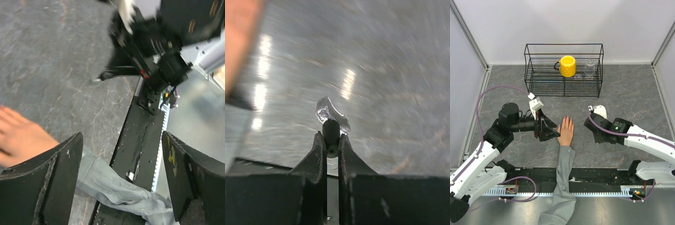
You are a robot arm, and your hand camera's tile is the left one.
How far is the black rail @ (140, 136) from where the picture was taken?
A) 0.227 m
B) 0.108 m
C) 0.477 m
C) 0.477 m
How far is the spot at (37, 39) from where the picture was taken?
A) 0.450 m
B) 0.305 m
A) 0.450 m
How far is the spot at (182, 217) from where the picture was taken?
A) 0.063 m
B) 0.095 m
B) 0.095 m
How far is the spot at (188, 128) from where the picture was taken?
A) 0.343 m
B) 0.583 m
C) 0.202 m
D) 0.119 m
B) 0.583 m
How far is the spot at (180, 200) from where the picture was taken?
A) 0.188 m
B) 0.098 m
B) 0.098 m
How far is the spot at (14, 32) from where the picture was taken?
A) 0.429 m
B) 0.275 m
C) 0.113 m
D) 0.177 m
A) 0.429 m
